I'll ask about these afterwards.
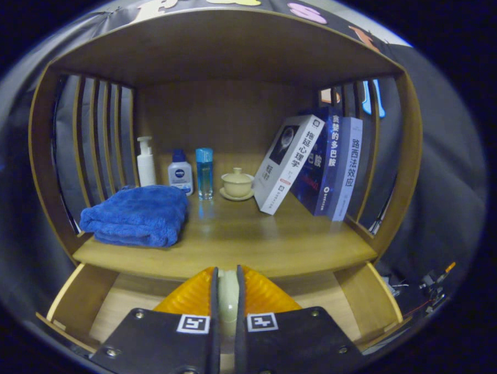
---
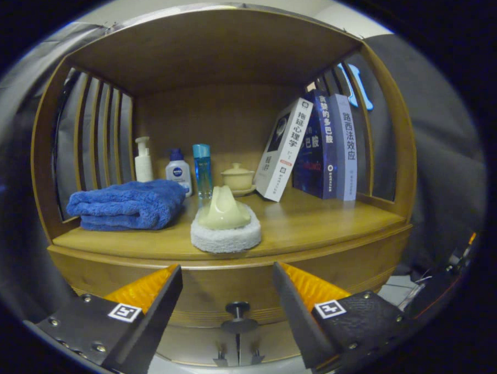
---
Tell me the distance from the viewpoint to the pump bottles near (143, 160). About 38.7 cm
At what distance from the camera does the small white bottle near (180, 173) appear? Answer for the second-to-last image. About 41.7 cm
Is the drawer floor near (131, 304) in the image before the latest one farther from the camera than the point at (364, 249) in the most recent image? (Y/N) Y
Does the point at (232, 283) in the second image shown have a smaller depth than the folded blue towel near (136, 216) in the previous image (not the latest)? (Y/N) Y
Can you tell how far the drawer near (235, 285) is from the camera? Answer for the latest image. About 14.6 cm
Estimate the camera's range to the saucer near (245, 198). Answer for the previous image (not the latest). About 42.4 cm
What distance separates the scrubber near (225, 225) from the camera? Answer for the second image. About 16.1 cm
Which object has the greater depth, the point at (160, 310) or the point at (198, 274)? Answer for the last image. The point at (198, 274)
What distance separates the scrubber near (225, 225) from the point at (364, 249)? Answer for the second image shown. About 16.5 cm
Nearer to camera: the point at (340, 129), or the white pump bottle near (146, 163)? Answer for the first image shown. The point at (340, 129)
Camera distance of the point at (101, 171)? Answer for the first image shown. About 27.8 cm
